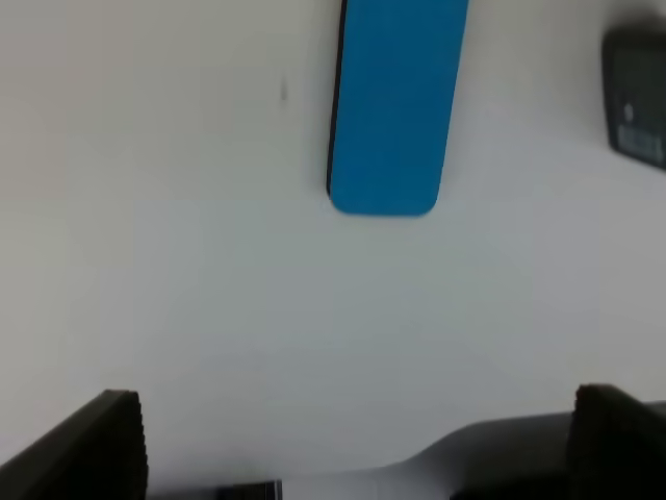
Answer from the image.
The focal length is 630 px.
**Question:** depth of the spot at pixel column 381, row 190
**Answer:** 26.4 centimetres, roughly.

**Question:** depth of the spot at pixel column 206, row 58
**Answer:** 24.8 centimetres, roughly.

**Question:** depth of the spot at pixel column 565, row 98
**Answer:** 27.6 centimetres, roughly.

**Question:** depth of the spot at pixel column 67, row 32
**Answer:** 23.7 centimetres, roughly.

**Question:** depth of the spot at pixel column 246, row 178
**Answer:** 26.5 centimetres, roughly.

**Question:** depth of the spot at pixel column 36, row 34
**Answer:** 23.5 centimetres, roughly.

